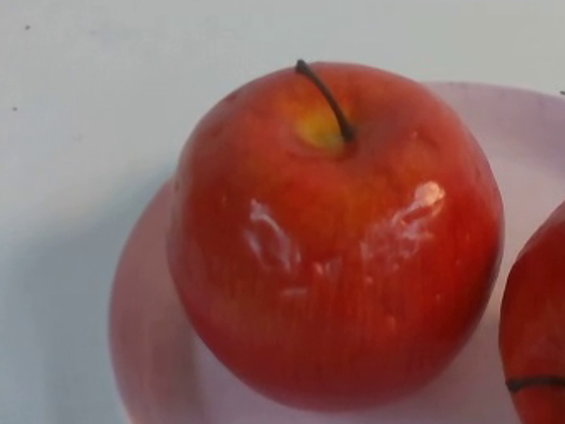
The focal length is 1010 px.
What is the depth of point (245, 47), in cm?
36.9
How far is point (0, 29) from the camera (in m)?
0.373
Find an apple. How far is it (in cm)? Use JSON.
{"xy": [336, 221], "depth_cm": 20.7}
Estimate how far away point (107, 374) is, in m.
0.259
